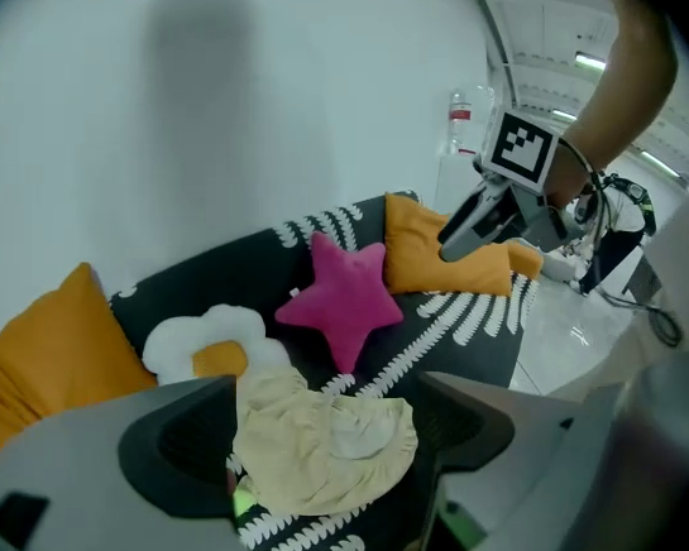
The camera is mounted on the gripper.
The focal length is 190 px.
Prompt: Give me the depth of the spot at <320, 437>.
Response: Close to 29 cm.

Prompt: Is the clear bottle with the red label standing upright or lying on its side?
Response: Standing upright

Prompt: what is distance of the point at <215, 231> to the camera
Response: Roughly 39 cm.

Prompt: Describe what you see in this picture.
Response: A black sofa with a white leaf pattern holds orange cushions, a pink star pillow and a white flower pillow, with a cream-colored cloth item near your gripper and another person's arm with a gripper device on the right.

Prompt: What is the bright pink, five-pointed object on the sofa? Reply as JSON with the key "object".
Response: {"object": "star-shaped pillow"}

Prompt: Quick one: the point at <429, 169> or the point at <163, 235>, which is farther out from the camera?
Response: I think the point at <429, 169>.

